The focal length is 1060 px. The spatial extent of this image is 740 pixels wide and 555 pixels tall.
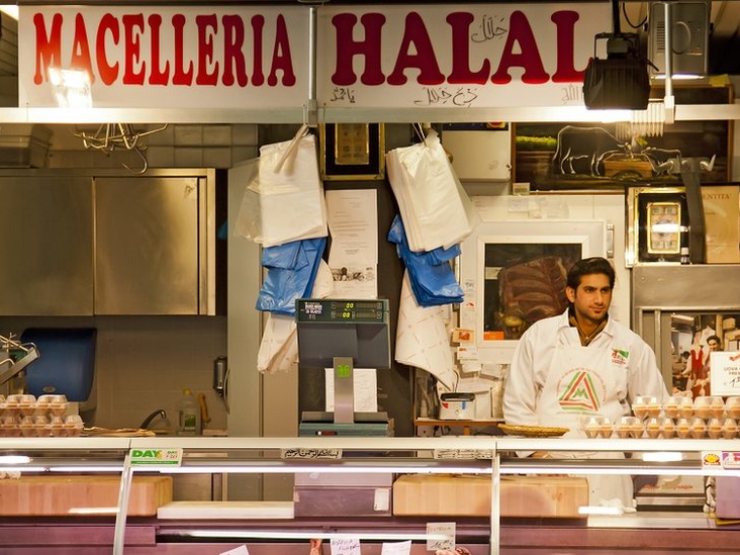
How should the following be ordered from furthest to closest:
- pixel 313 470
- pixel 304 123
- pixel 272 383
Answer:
pixel 272 383 > pixel 304 123 > pixel 313 470

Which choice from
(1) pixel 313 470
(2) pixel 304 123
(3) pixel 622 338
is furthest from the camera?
(3) pixel 622 338

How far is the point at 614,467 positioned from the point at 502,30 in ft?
5.95

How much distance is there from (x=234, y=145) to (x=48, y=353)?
5.94 ft

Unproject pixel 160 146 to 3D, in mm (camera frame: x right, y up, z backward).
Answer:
(-1357, 850, -6839)

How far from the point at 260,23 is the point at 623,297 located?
329 centimetres

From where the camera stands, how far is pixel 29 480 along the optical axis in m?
3.62

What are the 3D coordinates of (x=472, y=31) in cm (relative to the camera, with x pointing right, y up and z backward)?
(41, 98, -424)

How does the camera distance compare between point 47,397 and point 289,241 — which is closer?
point 47,397

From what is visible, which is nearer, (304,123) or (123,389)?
(304,123)

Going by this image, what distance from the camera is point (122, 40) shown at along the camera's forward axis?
170 inches

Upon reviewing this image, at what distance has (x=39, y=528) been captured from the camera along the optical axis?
11.9ft

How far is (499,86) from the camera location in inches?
166

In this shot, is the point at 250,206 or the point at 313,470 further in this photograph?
the point at 250,206

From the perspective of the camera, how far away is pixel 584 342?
5.25 m

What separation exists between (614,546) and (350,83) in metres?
2.05

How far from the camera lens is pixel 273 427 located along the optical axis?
644 cm

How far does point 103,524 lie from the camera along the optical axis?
3.60 metres

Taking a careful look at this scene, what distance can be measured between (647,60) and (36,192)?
4.13m

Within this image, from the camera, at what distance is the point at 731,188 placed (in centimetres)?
641

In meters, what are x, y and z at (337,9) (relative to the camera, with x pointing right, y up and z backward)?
(-0.13, 1.09, -4.29)

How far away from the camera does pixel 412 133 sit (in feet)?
17.8

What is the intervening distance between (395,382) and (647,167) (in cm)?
225
